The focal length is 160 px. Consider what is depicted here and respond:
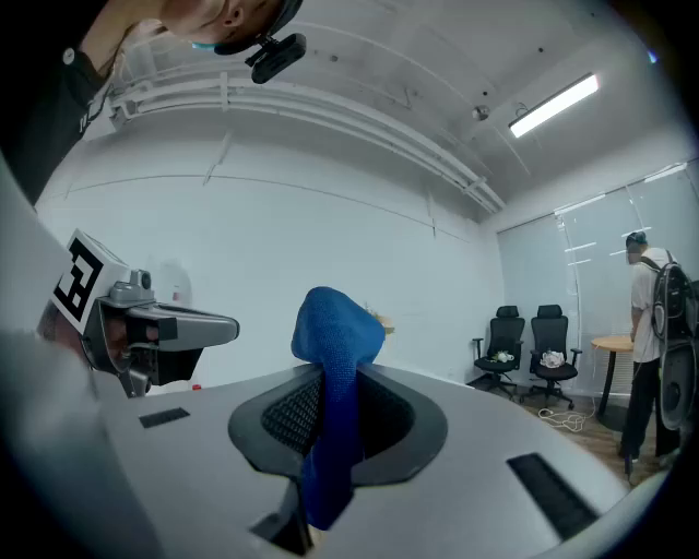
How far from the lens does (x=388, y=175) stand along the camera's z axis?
5.636 ft

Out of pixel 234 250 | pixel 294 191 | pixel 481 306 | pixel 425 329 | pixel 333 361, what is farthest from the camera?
pixel 481 306

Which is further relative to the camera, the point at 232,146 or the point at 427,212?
the point at 427,212

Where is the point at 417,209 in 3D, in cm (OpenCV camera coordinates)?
(83.7, -84.2, 180.0)

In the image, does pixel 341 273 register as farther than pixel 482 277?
No

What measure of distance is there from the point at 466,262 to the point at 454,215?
0.712m

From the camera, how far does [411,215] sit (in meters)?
1.737

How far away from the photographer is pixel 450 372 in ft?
5.469

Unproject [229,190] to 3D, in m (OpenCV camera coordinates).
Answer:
(-0.963, -0.728, 1.085)

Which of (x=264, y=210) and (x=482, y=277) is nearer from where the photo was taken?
(x=264, y=210)

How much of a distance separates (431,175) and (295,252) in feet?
7.472

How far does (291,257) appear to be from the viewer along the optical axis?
119.3cm

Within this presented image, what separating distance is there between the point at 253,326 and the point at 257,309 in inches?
4.82

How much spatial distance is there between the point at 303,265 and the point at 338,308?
1164 mm

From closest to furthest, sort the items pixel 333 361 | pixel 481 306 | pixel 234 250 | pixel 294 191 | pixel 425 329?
pixel 333 361 → pixel 234 250 → pixel 294 191 → pixel 425 329 → pixel 481 306

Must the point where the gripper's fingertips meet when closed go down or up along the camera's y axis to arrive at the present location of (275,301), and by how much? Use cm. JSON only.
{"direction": "down", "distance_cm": 10.6}

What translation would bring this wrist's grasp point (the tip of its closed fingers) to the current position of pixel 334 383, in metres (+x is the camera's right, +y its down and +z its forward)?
(-0.001, 0.009, -0.018)

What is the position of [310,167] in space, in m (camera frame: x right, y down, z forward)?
(-0.352, -1.066, 1.377)

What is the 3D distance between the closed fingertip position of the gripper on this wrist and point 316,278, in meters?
1.159

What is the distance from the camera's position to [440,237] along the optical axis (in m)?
1.869

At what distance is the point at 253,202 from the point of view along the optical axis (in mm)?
1146

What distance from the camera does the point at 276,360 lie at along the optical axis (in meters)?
1.040

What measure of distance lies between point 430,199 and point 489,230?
1.271 m

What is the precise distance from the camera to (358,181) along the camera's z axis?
1.548 meters

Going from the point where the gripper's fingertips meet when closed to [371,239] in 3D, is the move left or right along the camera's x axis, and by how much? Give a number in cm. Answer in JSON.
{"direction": "right", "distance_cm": 23.0}

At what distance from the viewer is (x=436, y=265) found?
175.9cm

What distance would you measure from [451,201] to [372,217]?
1.563 meters
